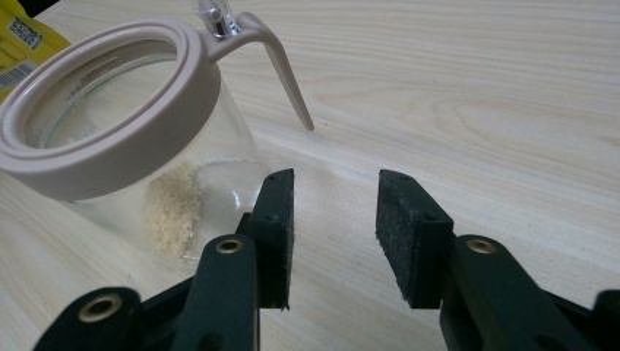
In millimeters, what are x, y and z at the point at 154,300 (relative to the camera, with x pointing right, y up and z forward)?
(-32, -26, 64)

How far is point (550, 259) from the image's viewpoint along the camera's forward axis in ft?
0.435

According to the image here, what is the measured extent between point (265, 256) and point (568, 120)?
182 millimetres

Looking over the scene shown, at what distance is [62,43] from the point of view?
0.243 m

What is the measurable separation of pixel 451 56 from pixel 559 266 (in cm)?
14.7

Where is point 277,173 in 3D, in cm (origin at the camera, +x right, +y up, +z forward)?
(-1.1, 0.1, 10.6)

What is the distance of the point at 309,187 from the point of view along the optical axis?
7.09 inches

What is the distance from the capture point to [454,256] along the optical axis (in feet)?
0.229

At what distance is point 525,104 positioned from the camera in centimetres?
18.0

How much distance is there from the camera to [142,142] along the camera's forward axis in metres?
0.093

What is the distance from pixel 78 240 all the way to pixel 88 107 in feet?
0.329

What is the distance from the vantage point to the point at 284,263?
7.6cm

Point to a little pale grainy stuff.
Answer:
(174, 212)

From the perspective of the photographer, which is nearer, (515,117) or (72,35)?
(515,117)

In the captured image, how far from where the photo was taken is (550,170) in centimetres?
15.5

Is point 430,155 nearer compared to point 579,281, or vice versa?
point 579,281

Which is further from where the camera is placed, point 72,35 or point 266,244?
point 72,35

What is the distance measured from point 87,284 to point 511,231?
220 mm
